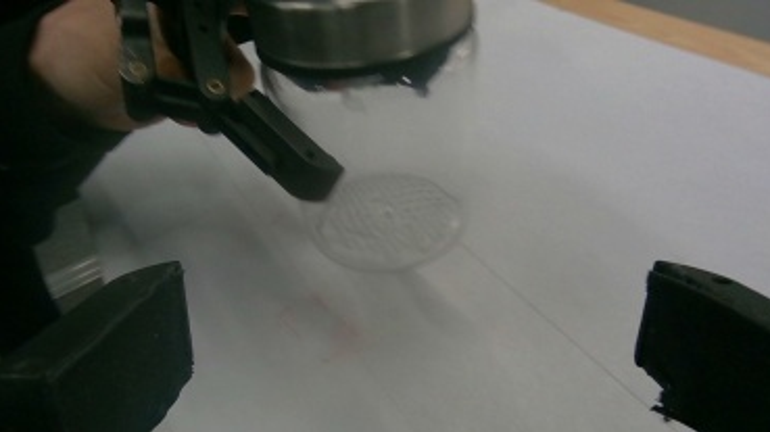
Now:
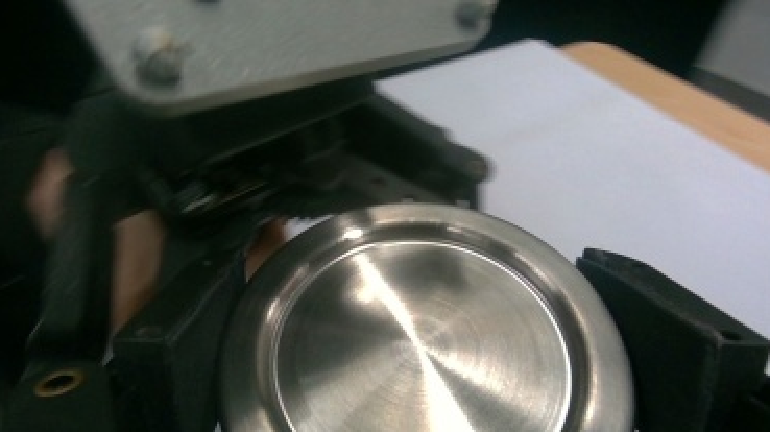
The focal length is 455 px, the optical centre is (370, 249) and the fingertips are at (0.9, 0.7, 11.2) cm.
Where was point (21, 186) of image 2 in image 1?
[23, 50]
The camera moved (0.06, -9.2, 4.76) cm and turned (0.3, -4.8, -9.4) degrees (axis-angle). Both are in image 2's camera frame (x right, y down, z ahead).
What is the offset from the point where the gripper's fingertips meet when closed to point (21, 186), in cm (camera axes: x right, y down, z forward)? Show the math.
In image 1: (23, 50)
Lens distortion: small
Without the rotation = (23, 50) rotated by (-0.3, 4.8, 9.4) degrees = (114, 16)
Parallax in y = 16 - 186 = -170 px
Pixels from centre = 16 - 249 = -233 px
Depth = (focal length * move down - pixels from centre * move ahead) / parallax = (455 * (-9.2) - (-233) * 4.76) / (-170) = (-4186 - (-1109.08)) / (-170) = -3076.92 / (-170) = 18.1 cm
Right of the camera = (x - centre x) * depth / focal length = (21 - 370) * 18.1 / 455 = -13.9 cm
Down from the camera = (y - centre y) * depth / focal length = (186 - 249) * 18.1 / 455 = -2.5 cm
From the fingertips = (right, down, depth) - fingertips = (-13.9, -2.5, 18.1) - (0.9, 0.7, 11.2) = (-14.8, -3.2, 6.9) cm
Is that point where the fingertips would close? no
